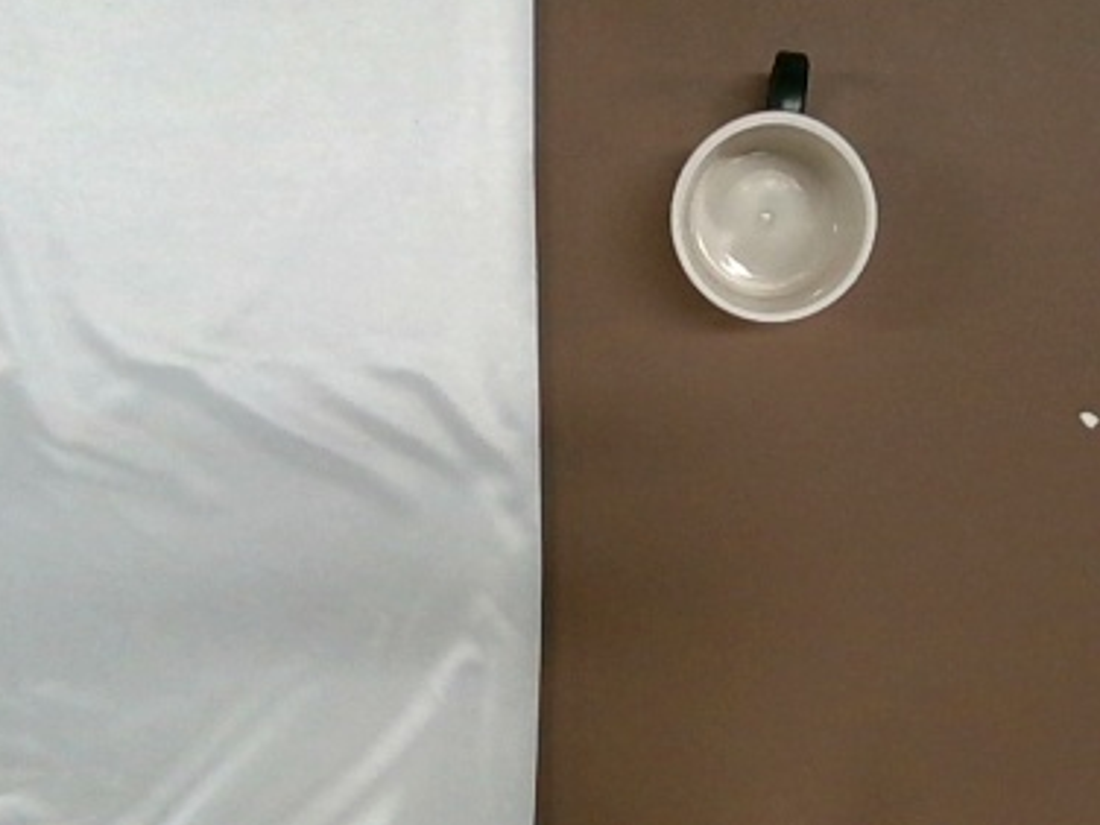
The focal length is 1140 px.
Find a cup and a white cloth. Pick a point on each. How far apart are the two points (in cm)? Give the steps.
Cup: pixel (776, 197), depth ≈ 59.9 cm
White cloth: pixel (144, 294), depth ≈ 62.1 cm
Difference across the image ≈ 35.0 cm
Depth difference = 62.1 - 59.9 = 2.2 cm
Distance = √(difference across the image² + depth difference²) = √(35.0² + 2.2²) = 35.1 cm
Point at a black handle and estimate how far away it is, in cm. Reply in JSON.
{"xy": [788, 83], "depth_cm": 56.4}
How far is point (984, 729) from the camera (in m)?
0.66
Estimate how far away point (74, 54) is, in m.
0.60
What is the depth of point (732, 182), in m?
0.60
